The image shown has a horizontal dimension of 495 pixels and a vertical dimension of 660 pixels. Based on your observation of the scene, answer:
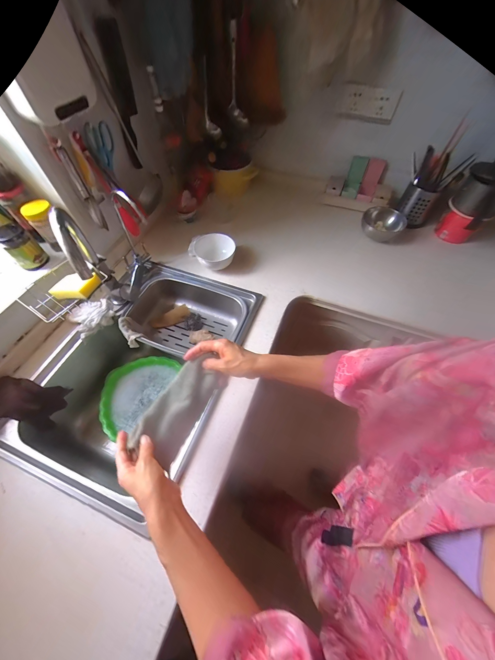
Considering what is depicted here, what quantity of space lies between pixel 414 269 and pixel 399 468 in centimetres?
96.3

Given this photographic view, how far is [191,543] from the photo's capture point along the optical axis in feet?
0.981

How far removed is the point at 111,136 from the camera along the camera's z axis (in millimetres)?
639

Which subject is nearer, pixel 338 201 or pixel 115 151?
pixel 115 151

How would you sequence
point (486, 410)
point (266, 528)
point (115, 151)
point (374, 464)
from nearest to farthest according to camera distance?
1. point (486, 410)
2. point (374, 464)
3. point (115, 151)
4. point (266, 528)

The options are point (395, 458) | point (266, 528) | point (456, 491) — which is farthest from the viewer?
point (266, 528)

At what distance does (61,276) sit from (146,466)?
1.725 feet

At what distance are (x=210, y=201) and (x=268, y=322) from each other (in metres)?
0.600

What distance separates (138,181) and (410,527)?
3.106 ft

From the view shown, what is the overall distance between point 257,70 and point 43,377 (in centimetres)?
135.1

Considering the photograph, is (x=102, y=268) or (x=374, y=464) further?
(x=102, y=268)

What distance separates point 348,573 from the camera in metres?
0.305

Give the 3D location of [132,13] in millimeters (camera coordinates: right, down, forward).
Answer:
(-282, -773, 593)

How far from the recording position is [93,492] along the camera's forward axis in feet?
1.576

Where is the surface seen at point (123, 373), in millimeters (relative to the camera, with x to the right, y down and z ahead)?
(-388, 135, 760)

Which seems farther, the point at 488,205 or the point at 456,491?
the point at 488,205

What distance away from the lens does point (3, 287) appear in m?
0.598

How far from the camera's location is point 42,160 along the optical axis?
537mm

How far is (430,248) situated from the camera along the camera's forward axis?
0.935 m

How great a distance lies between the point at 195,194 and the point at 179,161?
122 millimetres

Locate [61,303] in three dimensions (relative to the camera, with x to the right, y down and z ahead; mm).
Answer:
(-470, -67, 611)

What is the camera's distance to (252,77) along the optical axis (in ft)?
3.324

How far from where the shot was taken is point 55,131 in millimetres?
531
